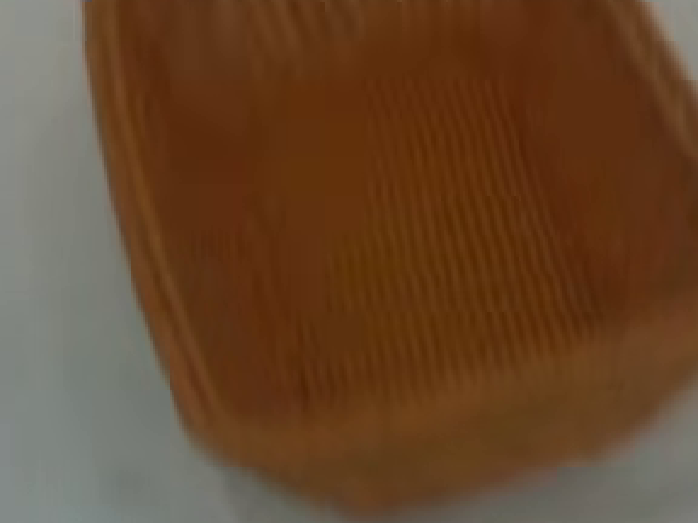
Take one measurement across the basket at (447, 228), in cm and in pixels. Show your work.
Real span ≈ 19.0 cm
Opposite edges: (135, 272), (685, 77)
Span in the image = √((685 − 135)² + (272 − 77)²) = 584 px
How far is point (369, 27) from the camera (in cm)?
63.2
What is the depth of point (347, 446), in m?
0.439
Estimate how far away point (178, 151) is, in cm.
58.0
